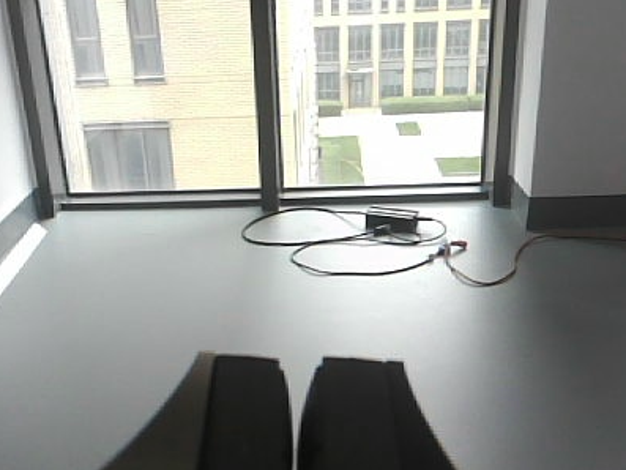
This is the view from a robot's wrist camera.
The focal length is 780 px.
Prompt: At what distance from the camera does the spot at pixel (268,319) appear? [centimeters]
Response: 187.2

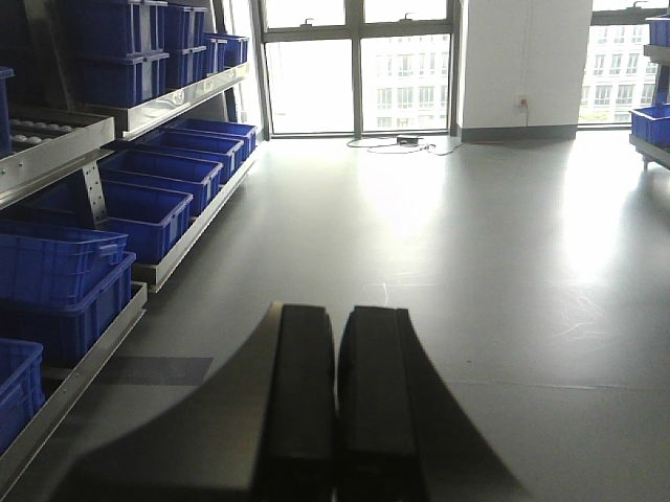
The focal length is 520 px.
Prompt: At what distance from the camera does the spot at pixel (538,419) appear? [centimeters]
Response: 137.5

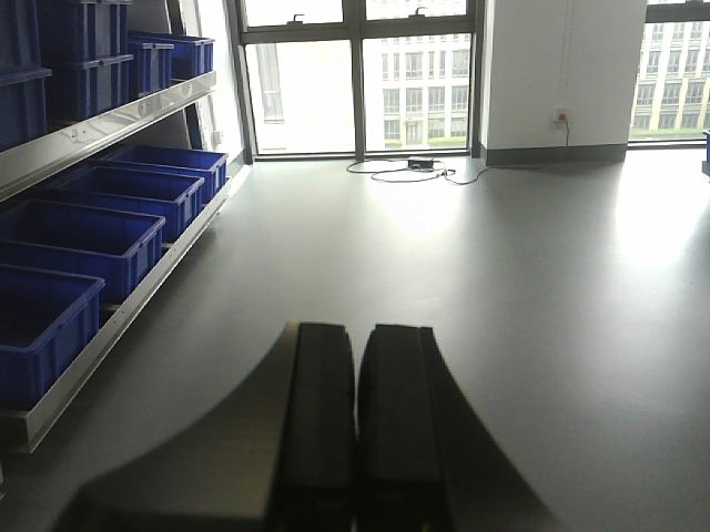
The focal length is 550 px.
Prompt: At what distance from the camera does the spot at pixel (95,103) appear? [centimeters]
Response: 180.2

